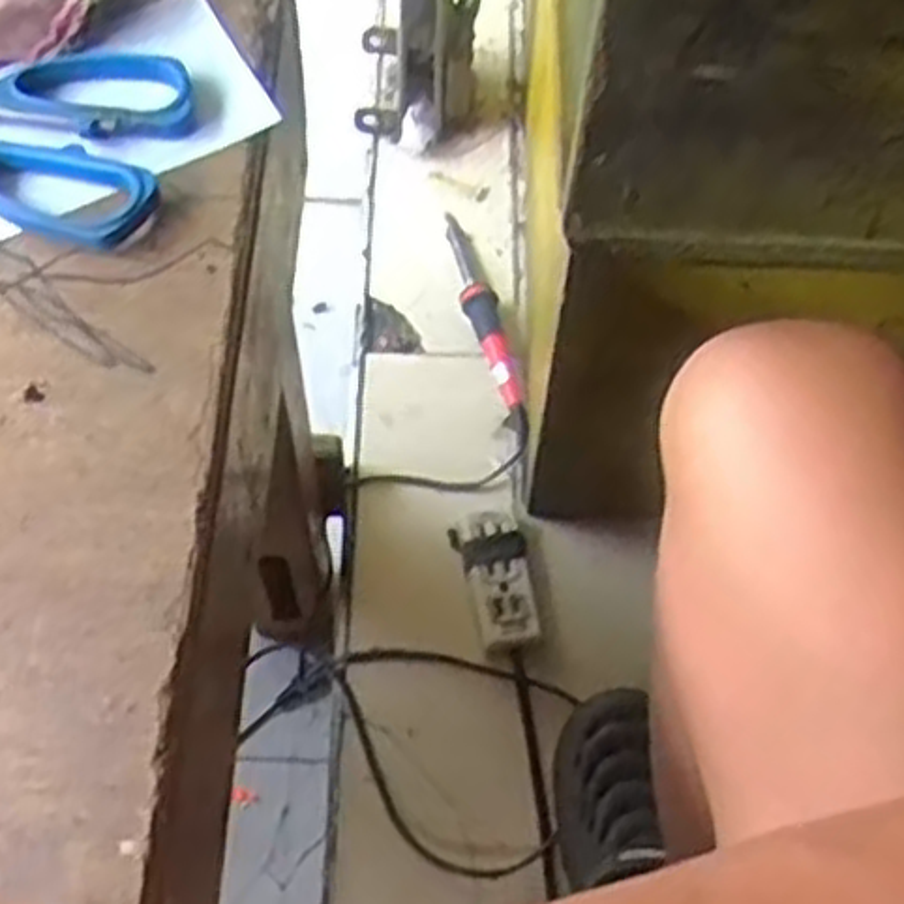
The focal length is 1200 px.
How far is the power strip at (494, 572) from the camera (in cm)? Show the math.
Edge pixels: (478, 512), (523, 648)
True span ≈ 10.6 cm
Span in pixels = √((523 − 478)² + (648 − 512)²) = 143 px
Depth = focal length × true span ÷ span in pixels = 1200 × 10.6 ÷ 143 = 89.0 cm
